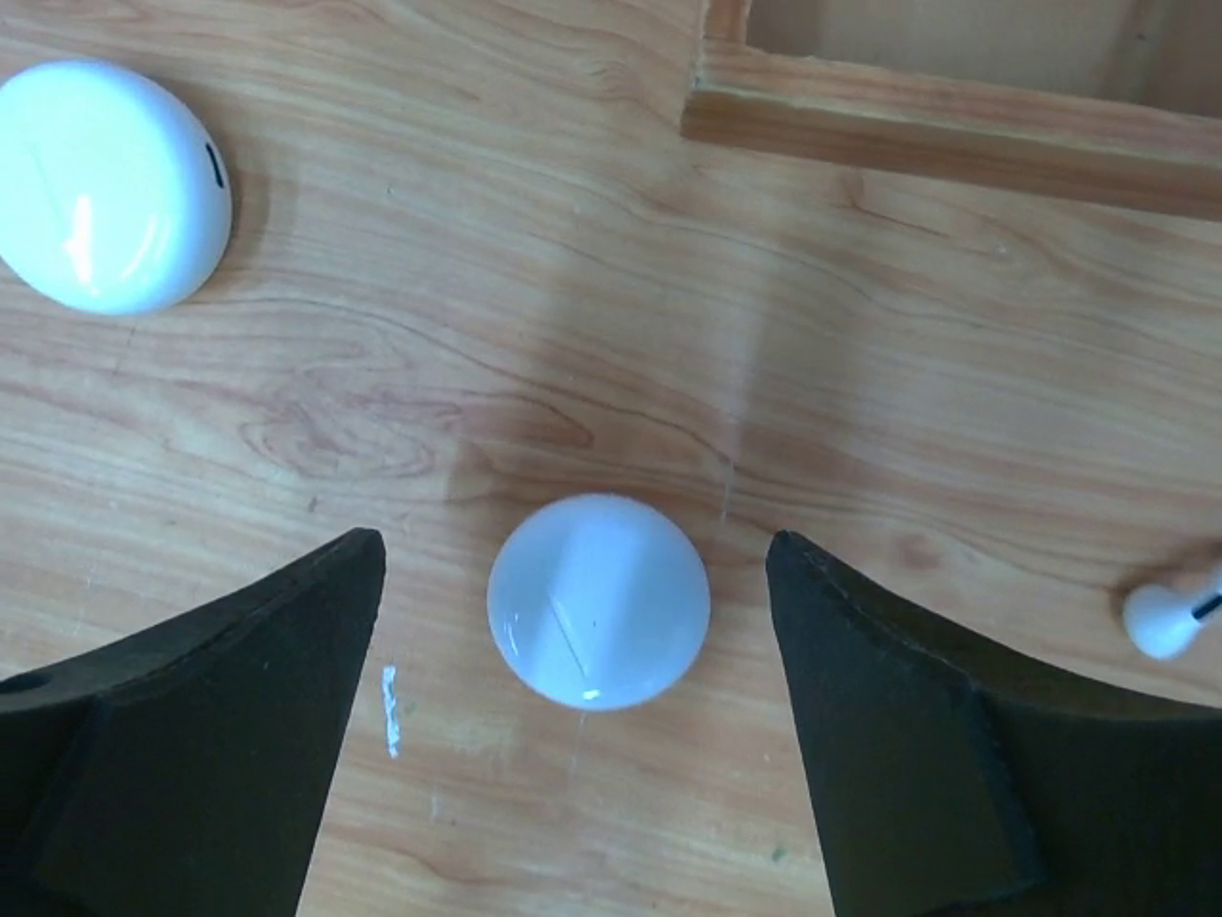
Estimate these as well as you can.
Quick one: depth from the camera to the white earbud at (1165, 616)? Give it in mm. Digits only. 164
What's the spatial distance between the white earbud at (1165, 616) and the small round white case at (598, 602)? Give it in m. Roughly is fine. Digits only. 0.13
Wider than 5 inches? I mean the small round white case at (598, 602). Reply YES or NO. NO
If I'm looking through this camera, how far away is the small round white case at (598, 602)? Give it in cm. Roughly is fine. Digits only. 16
